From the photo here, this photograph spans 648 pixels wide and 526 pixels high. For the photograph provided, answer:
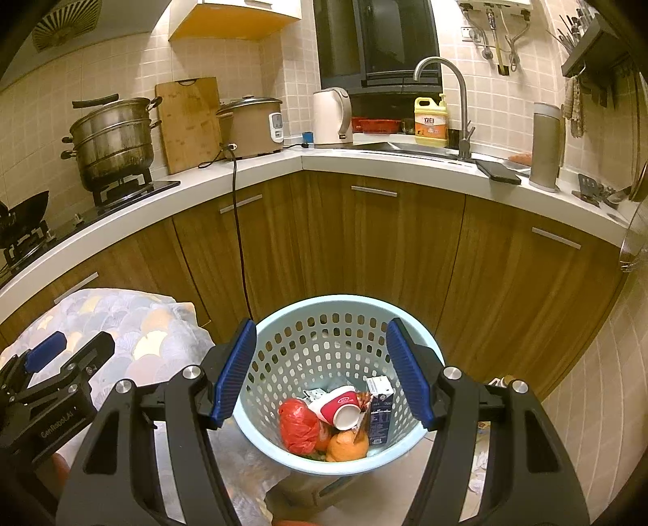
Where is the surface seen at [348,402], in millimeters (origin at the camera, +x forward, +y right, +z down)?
(347, 41, 217)

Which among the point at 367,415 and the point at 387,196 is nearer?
the point at 367,415

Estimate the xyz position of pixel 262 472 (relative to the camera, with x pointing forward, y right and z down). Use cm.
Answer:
(21.9, -7.4, 25.6)

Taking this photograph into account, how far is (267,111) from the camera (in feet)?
2.64

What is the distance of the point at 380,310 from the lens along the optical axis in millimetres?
368

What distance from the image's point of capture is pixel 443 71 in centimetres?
74.1

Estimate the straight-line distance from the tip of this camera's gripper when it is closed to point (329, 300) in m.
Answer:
0.26

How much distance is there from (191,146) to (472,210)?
3.634 ft

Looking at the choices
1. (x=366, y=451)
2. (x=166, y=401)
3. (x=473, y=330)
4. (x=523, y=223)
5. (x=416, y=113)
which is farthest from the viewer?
(x=416, y=113)

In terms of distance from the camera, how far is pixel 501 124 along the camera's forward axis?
0.71m

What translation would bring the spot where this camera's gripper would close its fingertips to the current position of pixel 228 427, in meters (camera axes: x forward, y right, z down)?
(0.081, -0.101, 0.138)

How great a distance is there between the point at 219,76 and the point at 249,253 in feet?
3.17

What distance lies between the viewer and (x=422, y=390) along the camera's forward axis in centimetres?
7.2

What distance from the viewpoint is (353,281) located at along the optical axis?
0.88 metres

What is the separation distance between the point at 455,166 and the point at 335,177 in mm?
356

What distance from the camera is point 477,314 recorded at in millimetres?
594

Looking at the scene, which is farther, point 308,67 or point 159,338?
point 308,67

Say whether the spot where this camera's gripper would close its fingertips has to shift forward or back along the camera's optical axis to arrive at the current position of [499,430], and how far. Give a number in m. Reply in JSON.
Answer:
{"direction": "back", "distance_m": 0.073}

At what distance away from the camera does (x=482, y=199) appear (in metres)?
0.47

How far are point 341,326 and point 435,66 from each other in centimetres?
117.0

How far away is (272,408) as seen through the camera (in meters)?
0.34

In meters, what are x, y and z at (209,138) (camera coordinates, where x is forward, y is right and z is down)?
(0.980, -0.531, -0.588)

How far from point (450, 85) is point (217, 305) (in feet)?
4.06

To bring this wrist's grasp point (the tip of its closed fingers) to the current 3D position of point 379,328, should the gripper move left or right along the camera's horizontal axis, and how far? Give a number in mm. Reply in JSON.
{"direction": "right", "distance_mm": 88}

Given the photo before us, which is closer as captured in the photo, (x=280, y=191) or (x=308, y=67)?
(x=280, y=191)

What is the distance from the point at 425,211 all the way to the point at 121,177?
2.870 feet

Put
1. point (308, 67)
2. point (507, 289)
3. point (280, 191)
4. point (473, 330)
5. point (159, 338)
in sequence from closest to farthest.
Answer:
point (159, 338) < point (507, 289) < point (473, 330) < point (280, 191) < point (308, 67)
